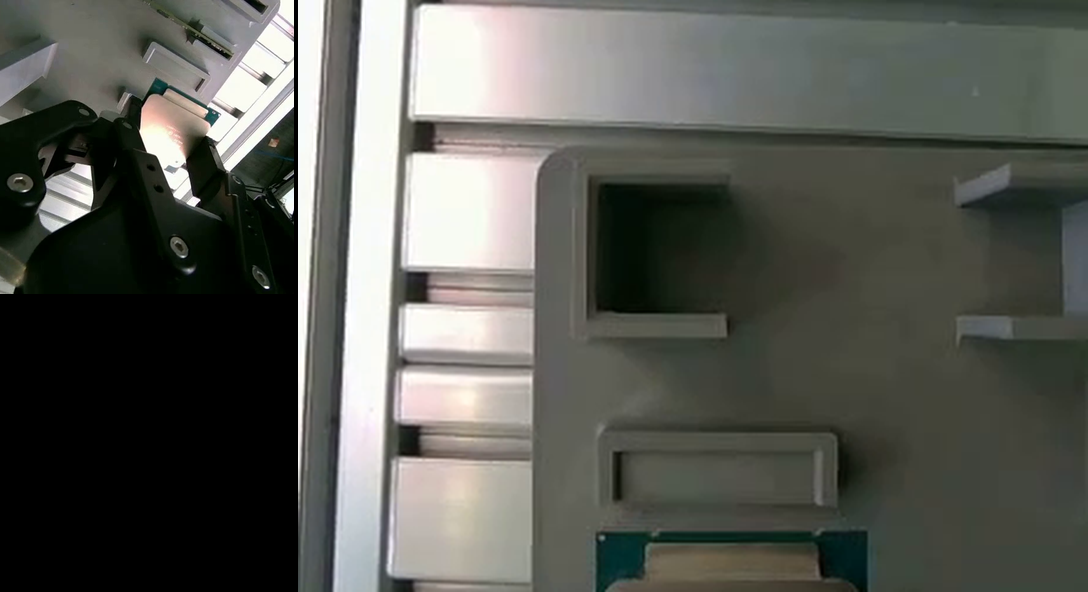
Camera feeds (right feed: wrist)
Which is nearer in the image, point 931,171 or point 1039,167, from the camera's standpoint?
point 1039,167

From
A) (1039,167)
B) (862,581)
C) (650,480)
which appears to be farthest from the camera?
(650,480)

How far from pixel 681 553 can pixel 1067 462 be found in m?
0.127

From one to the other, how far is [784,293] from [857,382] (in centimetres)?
2.9

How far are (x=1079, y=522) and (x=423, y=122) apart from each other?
0.655 ft

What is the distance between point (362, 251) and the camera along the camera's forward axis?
0.243 metres

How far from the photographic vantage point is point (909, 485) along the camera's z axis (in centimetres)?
23.6

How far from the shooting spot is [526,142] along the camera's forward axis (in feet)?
0.804

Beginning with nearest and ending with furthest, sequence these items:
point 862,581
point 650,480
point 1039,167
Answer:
point 862,581 → point 1039,167 → point 650,480

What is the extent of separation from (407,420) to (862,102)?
0.477ft

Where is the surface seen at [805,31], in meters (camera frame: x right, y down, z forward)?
(0.030, -0.070, 0.242)

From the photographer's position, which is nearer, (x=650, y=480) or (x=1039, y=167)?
(x=1039, y=167)

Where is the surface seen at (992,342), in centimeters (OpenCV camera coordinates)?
(7.7, 1.2, 23.7)

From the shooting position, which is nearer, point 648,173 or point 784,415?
point 648,173

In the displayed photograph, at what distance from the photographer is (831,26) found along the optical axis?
9.54 inches

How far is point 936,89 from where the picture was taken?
0.794ft

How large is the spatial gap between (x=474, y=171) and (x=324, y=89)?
0.149 feet

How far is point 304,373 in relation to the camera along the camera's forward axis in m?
0.242

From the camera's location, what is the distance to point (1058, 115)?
0.242m

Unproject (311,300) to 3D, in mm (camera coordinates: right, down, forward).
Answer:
(-100, 1, 242)

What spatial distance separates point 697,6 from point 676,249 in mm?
66

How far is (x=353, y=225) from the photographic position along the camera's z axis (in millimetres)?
243

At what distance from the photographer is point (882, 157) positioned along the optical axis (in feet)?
0.778
